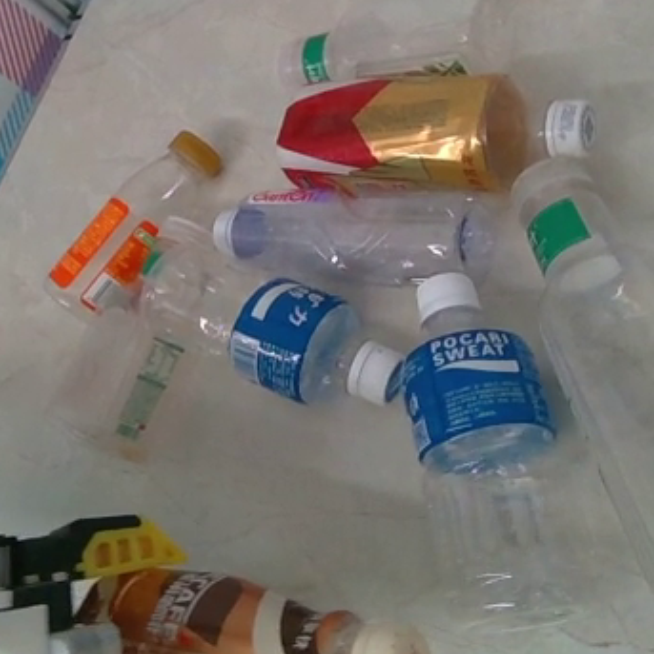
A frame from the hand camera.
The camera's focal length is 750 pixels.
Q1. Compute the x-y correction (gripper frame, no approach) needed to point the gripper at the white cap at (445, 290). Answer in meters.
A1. right by 0.08 and down by 0.12

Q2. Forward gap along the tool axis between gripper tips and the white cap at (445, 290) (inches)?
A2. 10

